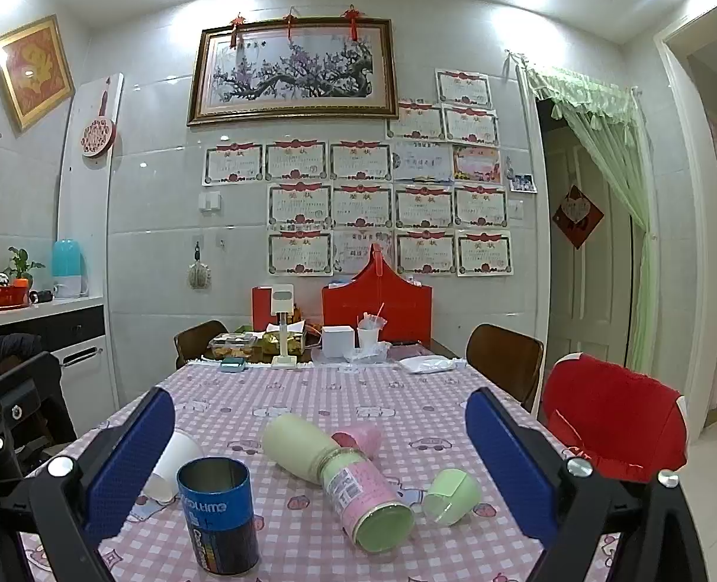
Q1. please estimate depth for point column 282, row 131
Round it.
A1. 1.5 meters

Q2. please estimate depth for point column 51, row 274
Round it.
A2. 1.3 meters

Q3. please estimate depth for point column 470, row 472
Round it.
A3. 0.5 meters

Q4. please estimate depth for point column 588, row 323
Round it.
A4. 2.1 meters

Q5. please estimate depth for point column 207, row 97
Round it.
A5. 1.4 meters

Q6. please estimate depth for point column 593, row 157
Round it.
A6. 1.6 meters

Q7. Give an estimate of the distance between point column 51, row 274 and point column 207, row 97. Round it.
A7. 1.1 meters

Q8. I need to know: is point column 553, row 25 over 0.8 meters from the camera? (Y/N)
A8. Y

